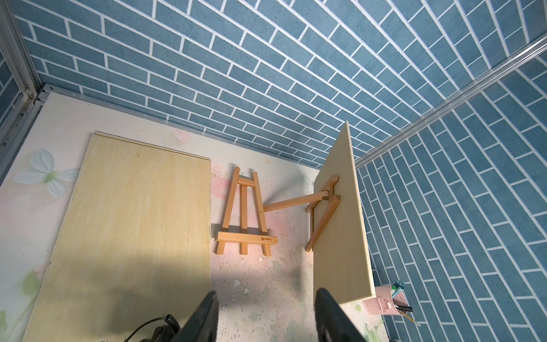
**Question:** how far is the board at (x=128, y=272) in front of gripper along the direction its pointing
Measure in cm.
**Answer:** 22 cm

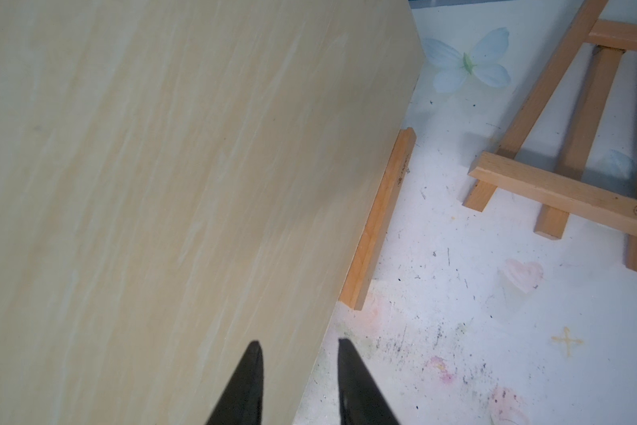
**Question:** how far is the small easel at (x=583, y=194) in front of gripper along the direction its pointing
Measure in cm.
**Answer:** 17 cm

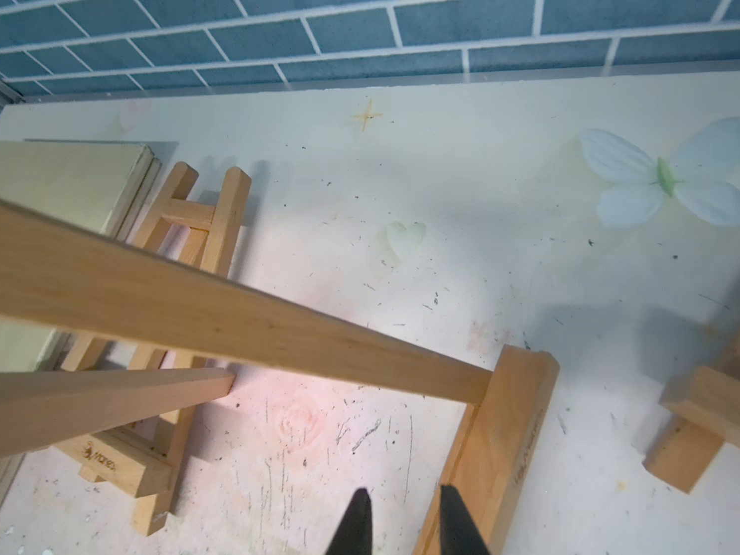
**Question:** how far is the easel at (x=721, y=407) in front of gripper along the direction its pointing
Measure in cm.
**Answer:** 6 cm

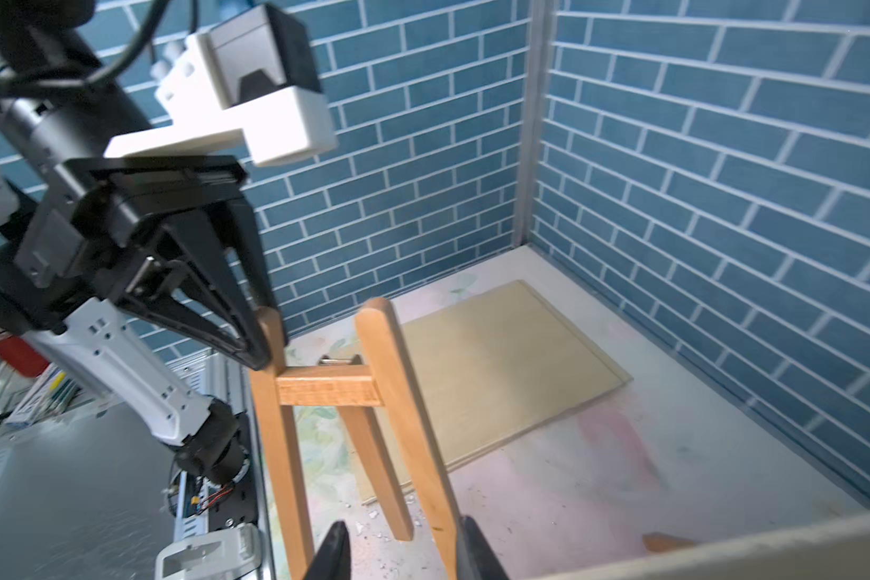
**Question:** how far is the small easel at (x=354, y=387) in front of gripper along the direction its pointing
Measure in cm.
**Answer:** 10 cm

